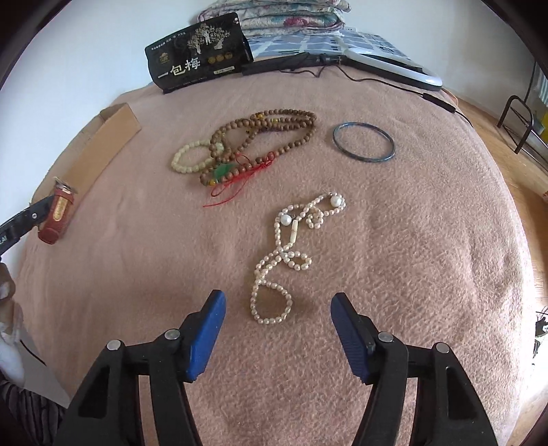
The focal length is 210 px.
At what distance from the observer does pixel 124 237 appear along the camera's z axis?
0.583ft

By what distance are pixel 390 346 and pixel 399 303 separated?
6.8 centimetres

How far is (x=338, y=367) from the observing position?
11.0cm

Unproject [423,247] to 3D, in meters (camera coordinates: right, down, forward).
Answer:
(0.116, 0.007, 0.136)

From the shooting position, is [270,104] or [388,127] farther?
[270,104]

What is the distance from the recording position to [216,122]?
246mm

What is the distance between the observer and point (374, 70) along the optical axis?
0.288 m

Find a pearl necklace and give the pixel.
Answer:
[290,237]

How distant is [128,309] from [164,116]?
0.333 meters

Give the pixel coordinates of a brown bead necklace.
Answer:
[274,137]

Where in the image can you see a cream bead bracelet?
[185, 158]

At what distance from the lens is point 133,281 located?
0.506ft

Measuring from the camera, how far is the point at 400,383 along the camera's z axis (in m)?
0.047

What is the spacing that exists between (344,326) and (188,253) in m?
0.126

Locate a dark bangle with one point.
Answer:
[335, 137]

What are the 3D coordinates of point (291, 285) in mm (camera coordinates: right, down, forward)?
(11, 31, 139)

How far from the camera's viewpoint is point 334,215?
0.520 feet

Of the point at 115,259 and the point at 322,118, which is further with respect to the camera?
the point at 322,118

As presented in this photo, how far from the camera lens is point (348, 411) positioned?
0.094 m

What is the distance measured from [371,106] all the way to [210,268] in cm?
28.7

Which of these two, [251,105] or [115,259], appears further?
[251,105]
